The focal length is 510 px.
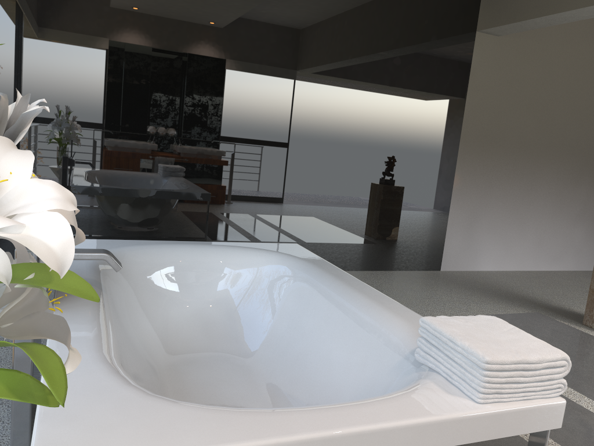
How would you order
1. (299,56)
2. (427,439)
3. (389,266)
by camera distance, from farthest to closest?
(389,266), (299,56), (427,439)

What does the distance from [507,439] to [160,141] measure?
300 centimetres

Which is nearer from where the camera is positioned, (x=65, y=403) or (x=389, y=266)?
(x=65, y=403)

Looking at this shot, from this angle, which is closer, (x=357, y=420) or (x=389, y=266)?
(x=357, y=420)

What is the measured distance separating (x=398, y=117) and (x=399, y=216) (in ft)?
3.01

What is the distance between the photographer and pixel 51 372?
630 millimetres

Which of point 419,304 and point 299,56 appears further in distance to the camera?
point 299,56

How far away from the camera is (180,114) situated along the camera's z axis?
3927 mm

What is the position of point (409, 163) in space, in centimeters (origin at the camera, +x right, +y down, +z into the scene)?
(105, -51, 479)

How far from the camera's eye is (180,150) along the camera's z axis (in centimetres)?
397

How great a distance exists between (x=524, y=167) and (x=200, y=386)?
4.34 m

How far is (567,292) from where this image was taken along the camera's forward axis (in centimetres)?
479

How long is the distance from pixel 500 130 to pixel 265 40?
258cm

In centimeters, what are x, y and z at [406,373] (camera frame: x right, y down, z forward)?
(36, 51, 168)

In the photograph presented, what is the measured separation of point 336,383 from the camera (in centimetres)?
203

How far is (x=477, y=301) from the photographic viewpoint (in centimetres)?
418

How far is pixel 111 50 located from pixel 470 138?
131 inches

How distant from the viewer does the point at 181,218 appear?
4.07m

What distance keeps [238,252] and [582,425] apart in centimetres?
186

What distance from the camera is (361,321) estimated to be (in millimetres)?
2070

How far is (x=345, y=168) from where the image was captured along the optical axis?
4.55 meters

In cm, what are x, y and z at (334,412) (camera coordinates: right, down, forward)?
(9, 46, 122)

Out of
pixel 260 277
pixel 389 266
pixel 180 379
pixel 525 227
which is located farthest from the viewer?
pixel 525 227
